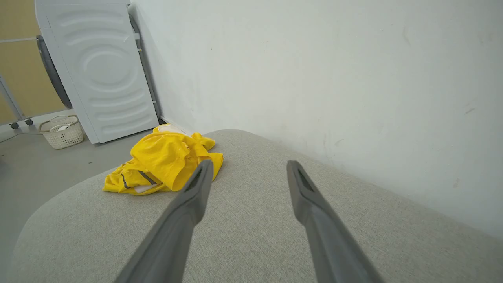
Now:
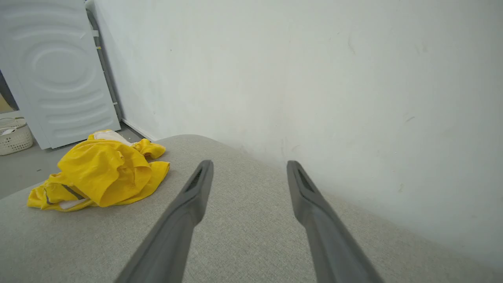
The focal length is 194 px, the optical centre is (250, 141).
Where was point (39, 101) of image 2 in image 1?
[89, 101]
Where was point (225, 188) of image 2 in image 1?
[278, 178]
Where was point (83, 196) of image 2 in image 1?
[155, 181]
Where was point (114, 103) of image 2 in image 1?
[154, 101]
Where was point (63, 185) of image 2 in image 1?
[139, 171]
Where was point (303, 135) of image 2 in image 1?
[349, 129]
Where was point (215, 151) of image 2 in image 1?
[260, 145]
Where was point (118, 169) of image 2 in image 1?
[185, 158]
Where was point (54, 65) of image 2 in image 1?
[102, 67]
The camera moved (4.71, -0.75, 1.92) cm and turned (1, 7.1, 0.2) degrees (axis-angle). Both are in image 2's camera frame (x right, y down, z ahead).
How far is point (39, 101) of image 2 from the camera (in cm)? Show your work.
Same point in image 1: (89, 101)
Lens distortion: too large to triangulate
Depth ≈ 104.2 cm
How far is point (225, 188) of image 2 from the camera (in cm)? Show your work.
Same point in image 1: (278, 178)
Lens distortion: small
With the camera's turn undone = (278, 178) rotated by (-1, -7.1, -0.2) degrees = (254, 181)
Disparity in x = 254 - 225 = 29 px
Pixels from centre = 254 - 250 = 4 px
Depth = (focal length × move right - pixels from centre × move ahead) / disparity = (194 × 4.71 - 4 × 1.92) / 29 = (913.74 - 7.68) / 29 = 906.06 / 29 = 31.2 cm
